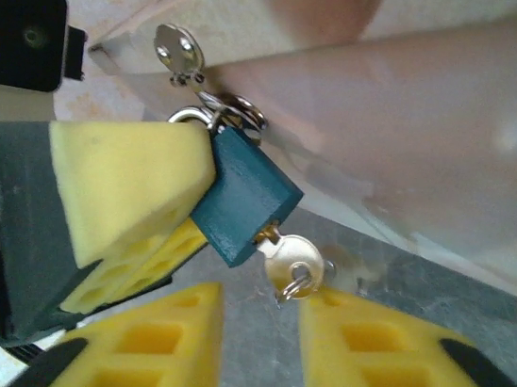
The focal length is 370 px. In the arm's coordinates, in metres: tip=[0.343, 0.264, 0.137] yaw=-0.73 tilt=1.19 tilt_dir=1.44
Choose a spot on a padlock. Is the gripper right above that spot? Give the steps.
Padlock: at (243, 190)
Where the gripper would land: (490, 308)
Gap right in the image ≈ 0.013 m, after correcting for the viewing angle (in raw pixels, the point is left of the landing spot)
Gap up in the image ≈ 0.022 m
Image right, in the arm's axes = (cos(yaw), sin(yaw)) = (cos(-0.73), sin(-0.73)) = (0.745, -0.667)
Image up, in the arm's axes = (-sin(yaw), cos(yaw)) = (0.667, 0.745)
Move = gap right × image right + gap up × image up = 0.013 × (0.745, -0.667) + 0.022 × (0.667, 0.745) = (0.024, 0.008) m
Goal = tip + move = (0.343, 0.264) + (0.024, 0.008) = (0.367, 0.272) m
Length of the move = √(0.024² + 0.008²) = 0.025 m
Lined up (within 0.02 m)? 0.025 ≥ 0.02, so no
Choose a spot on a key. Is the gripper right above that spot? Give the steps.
Key: at (291, 263)
Where the gripper would land: (490, 308)
Gap right in the image ≈ 0.015 m, after correcting for the viewing angle (in raw pixels, the point is left of the landing spot)
Gap up in the image ≈ 0.006 m
Image right, in the arm's axes = (cos(yaw), sin(yaw)) = (cos(-0.73), sin(-0.73)) = (0.745, -0.667)
Image up, in the arm's axes = (-sin(yaw), cos(yaw)) = (0.667, 0.745)
Move = gap right × image right + gap up × image up = 0.015 × (0.745, -0.667) + 0.006 × (0.667, 0.745) = (0.015, -0.006) m
Goal = tip + move = (0.343, 0.264) + (0.015, -0.006) = (0.358, 0.258) m
Length of the move = √(0.015² + (-0.006)²) = 0.016 m
Lined up (within 0.02 m)? 0.016 < 0.02, so yes
